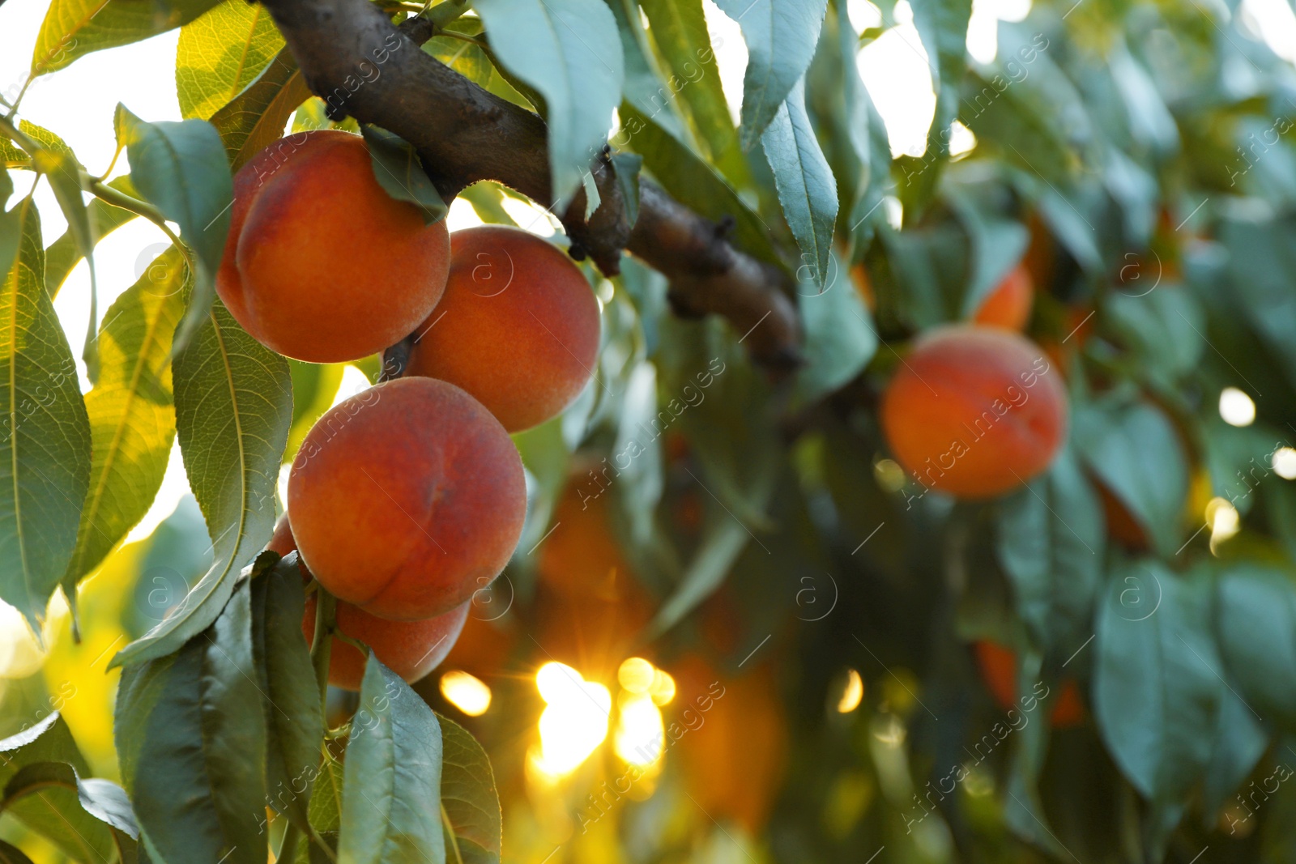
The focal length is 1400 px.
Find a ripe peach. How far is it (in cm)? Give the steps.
Location: (407, 498)
Edges: (350, 602), (464, 394)
Span in pixels = √((464 − 350)² + (602 − 394)²) = 237 px
Physical span ≈ 7.2 cm
Depth = focal length × physical span / span in pixels = 1400 × 7.2 / 237 = 42.5 cm
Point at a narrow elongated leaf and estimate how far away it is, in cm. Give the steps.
Location: (224, 462)
Edges: (175, 649), (245, 333)
Span in pixels = √((245 − 175)² + (649 − 333)²) = 324 px
Physical span ≈ 10.0 cm
Depth = focal length × physical span / span in pixels = 1400 × 10.0 / 324 = 43.2 cm
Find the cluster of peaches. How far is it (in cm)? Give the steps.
Location: (415, 430)
Edges: (360, 138), (442, 656)
Span in pixels = √((442 − 360)² + (656 − 138)²) = 524 px
Physical span ≈ 16.0 cm
Depth = focal length × physical span / span in pixels = 1400 × 16.0 / 524 = 42.7 cm
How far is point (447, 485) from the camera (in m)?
0.430
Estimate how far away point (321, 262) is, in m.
0.401
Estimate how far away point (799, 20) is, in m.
0.387
